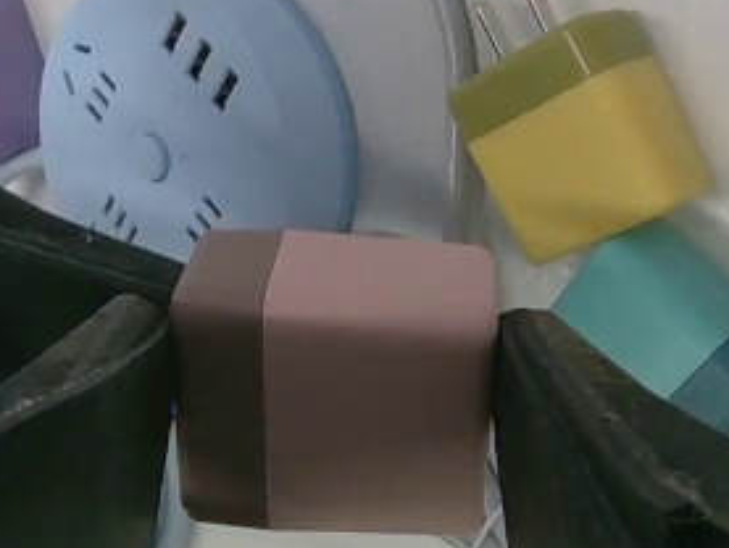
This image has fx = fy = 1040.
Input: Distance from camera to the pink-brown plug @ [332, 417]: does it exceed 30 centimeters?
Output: Nope.
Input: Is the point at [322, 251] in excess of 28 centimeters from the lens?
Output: Nope.
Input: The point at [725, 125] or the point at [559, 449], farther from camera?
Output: The point at [725, 125].
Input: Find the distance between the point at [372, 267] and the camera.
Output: 14.5 centimeters.
